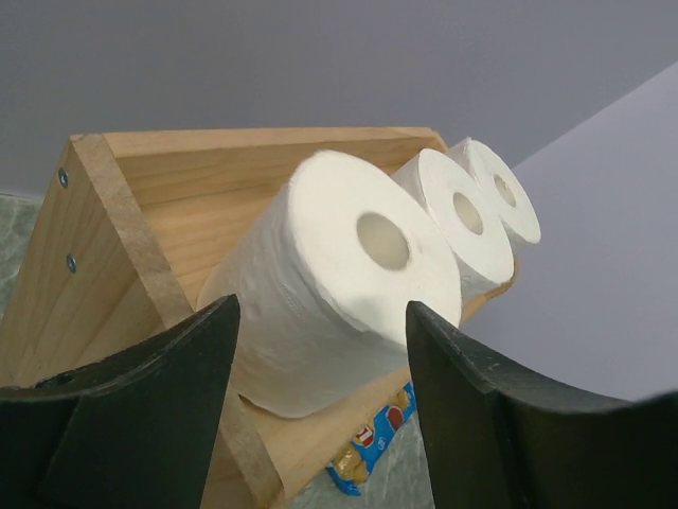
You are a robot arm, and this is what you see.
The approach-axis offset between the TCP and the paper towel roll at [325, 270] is 21 millimeters.
